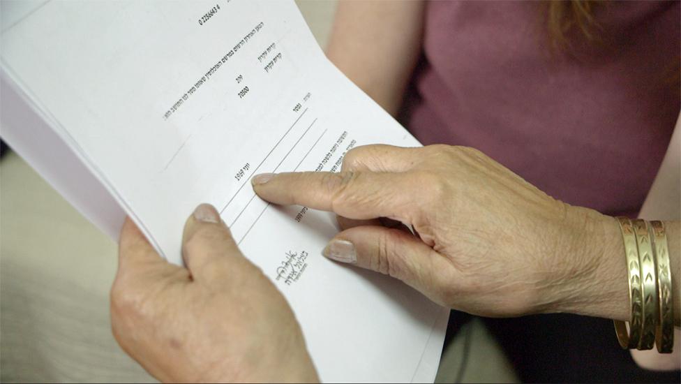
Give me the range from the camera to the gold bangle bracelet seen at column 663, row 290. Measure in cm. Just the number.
38.0
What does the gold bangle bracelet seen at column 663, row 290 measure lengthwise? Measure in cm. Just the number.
6.5
